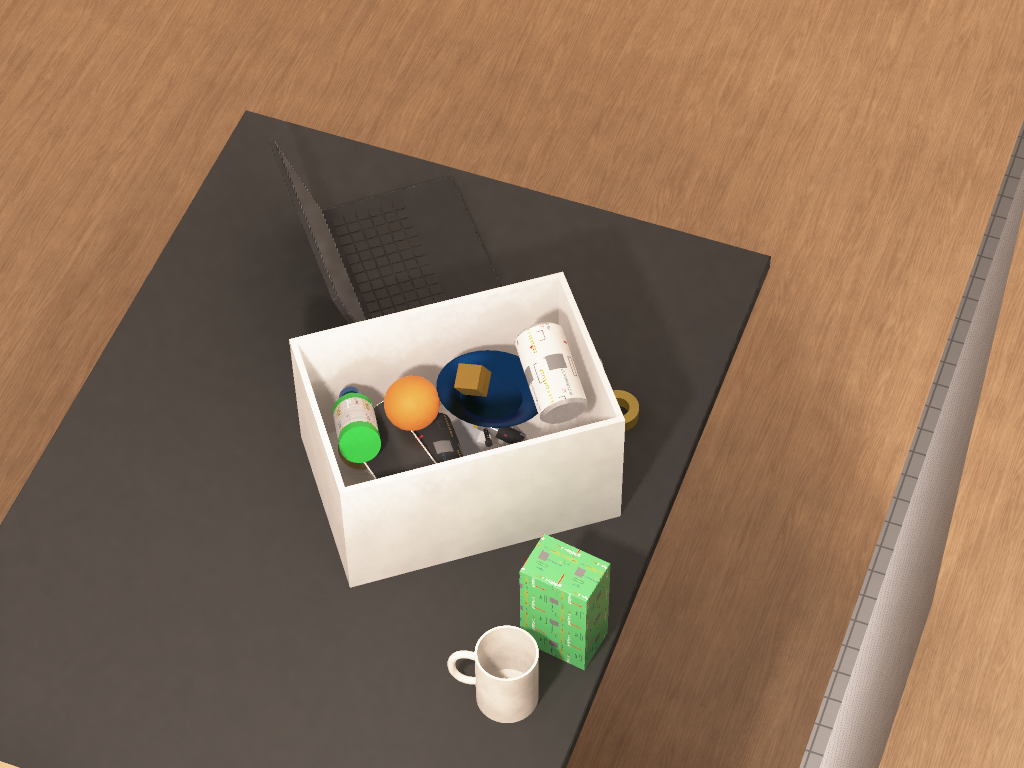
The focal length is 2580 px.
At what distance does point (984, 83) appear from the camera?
5045 mm

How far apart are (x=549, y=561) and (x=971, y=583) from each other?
132.6 cm

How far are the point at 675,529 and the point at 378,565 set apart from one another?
3.651ft

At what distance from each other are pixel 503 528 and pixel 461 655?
0.23 metres

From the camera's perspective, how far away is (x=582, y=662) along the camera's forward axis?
3336mm

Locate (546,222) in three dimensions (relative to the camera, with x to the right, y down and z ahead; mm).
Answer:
(51, -239, 3808)

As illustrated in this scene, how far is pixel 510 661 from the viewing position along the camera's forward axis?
10.930 feet

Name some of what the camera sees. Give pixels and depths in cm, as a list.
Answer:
- bottle (356, 426): 335.3 cm
- plate (502, 393): 344.6 cm

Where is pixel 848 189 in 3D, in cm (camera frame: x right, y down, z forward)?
(63.8, -36.9, 488.3)

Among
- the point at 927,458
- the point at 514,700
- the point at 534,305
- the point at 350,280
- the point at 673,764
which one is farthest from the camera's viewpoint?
the point at 673,764

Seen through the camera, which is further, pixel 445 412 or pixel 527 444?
pixel 445 412

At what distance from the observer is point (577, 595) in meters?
3.22

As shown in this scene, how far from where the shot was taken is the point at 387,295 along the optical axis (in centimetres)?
371.1

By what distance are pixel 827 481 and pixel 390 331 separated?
1281mm

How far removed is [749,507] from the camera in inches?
175.13

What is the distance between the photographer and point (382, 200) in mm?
3821

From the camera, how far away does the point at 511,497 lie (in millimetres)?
3377

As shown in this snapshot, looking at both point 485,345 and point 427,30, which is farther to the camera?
point 427,30
